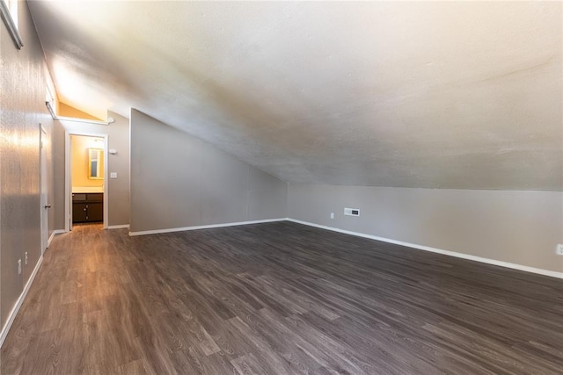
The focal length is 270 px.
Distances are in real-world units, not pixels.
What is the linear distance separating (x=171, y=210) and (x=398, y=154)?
179 inches

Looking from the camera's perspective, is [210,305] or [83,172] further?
[83,172]

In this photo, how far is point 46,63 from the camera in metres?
4.00

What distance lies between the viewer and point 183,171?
19.1 ft

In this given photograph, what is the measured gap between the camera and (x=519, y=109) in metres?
2.15

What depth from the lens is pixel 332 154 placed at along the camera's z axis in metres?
4.30

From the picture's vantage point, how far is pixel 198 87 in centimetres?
337

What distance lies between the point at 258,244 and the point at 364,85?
3234 mm

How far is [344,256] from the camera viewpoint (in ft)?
13.4

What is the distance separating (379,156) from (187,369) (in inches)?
132

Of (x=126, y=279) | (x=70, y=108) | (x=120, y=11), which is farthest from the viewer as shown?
(x=70, y=108)

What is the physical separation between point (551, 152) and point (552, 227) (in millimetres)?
1333

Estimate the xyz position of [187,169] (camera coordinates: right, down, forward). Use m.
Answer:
(-2.06, -0.39, 5.88)

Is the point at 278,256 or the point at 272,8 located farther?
the point at 278,256

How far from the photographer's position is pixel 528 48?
165 cm

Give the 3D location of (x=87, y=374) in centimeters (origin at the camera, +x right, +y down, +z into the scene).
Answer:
(-112, 108, 154)

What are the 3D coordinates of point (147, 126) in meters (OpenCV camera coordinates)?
(-2.71, -1.24, 5.41)

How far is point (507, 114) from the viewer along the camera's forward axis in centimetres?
225

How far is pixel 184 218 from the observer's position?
5863 millimetres

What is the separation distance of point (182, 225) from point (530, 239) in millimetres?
5879

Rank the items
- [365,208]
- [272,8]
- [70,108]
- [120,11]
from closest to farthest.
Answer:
1. [272,8]
2. [120,11]
3. [365,208]
4. [70,108]

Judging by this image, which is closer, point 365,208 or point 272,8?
point 272,8

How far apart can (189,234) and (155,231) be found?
0.73 m
